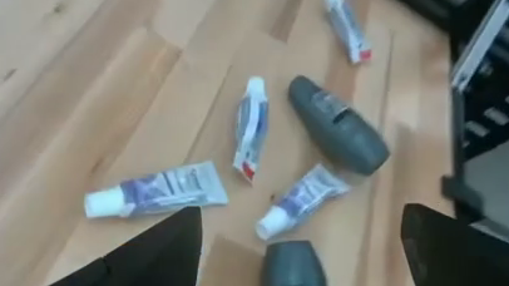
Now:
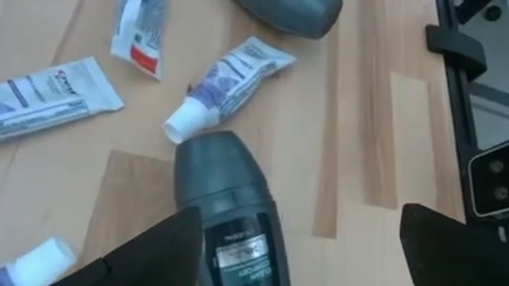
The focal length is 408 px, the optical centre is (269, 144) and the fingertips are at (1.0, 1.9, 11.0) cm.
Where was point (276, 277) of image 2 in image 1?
out of view
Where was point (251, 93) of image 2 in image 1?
[316, 209]
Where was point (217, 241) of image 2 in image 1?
out of view
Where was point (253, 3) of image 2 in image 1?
[325, 142]
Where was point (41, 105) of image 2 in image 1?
[181, 195]
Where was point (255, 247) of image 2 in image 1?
out of view
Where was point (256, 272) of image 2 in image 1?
out of view
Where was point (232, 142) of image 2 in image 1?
[308, 249]
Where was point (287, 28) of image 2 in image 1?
[347, 166]
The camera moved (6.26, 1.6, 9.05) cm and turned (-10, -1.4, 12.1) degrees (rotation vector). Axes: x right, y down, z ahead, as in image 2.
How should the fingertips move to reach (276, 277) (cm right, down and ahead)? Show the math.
In image 1: out of view, so can't triangulate
Depth: about 18.6 cm
Right of the camera = (x - centre x) * depth / focal length = (276 - 269) * 18.6 / 408 = 0.3 cm
Down from the camera = (y - centre y) * depth / focal length = (277 - 144) * 18.6 / 408 = 6.1 cm
Offset = (right, down, depth) - fingertips = (0.3, 6.1, 18.6) - (1.0, 1.9, 11.0) = (-0.7, 4.2, 7.6) cm
Between the fingers? no
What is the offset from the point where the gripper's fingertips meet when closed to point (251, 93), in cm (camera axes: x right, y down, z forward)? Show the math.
In image 1: (316, 209)
Lens distortion: small
With the camera's turn undone = (316, 209) rotated by (10, 1.4, -12.1) degrees = (331, 126)
Disparity in x = 331 - 251 = 80 px
Pixels from centre = 331 - 269 = 62 px
Depth = (focal length * move right - pixels from centre * move ahead) / disparity = (408 * 6.26 - 62 * 9.05) / 80 = (2554.08 - 561.1) / 80 = 1992.98 / 80 = 24.9 cm
Right of the camera = (x - centre x) * depth / focal length = (251 - 269) * 24.9 / 408 = -1.1 cm
Down from the camera = (y - centre y) * depth / focal length = (93 - 144) * 24.9 / 408 = -3.1 cm
Offset = (right, down, depth) - fingertips = (-1.1, -3.1, 24.9) - (1.0, 1.9, 11.0) = (-2.1, -5.0, 13.9) cm
Between the fingers? no
